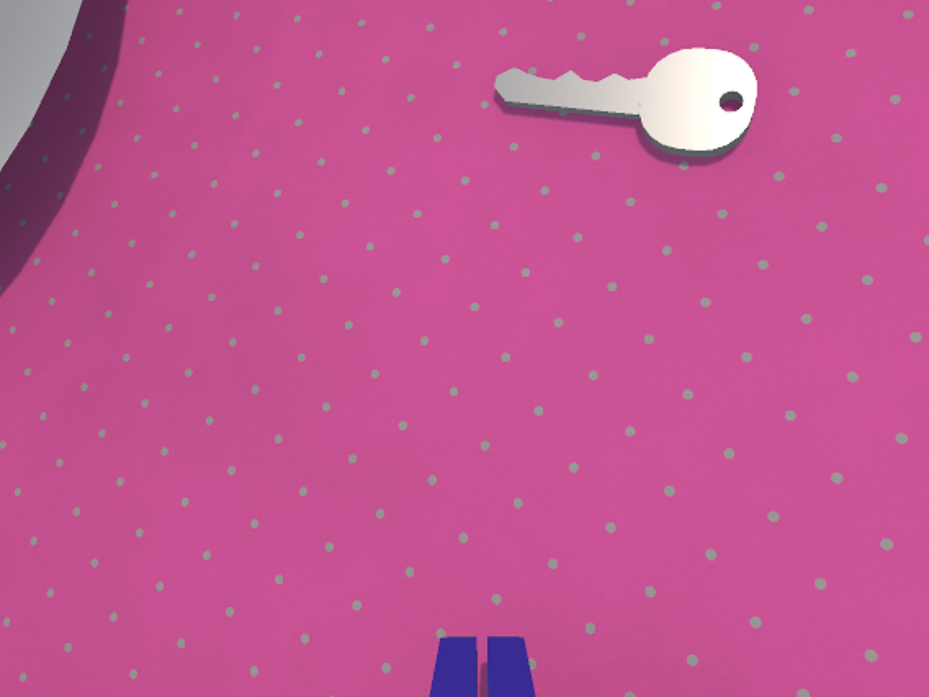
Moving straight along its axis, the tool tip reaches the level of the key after 0.052 meters.
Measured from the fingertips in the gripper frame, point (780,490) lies 0.046 meters right, 0.024 meters up and 0.011 meters forward.
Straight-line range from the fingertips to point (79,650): 0.081 meters.
